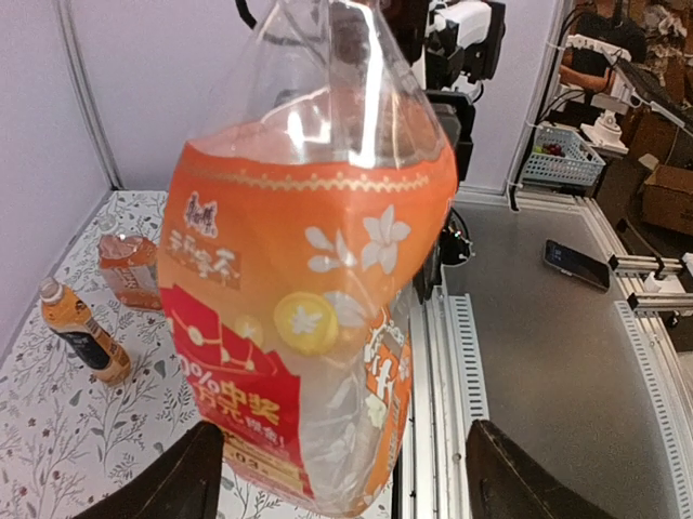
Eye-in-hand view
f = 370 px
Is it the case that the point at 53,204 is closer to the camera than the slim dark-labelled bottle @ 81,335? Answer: No
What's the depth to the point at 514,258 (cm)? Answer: 68.9 cm
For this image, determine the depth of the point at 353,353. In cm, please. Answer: 6.2 cm
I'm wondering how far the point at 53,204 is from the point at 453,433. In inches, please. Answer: 35.1 in
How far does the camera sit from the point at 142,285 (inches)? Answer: 21.4 in
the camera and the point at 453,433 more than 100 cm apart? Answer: No
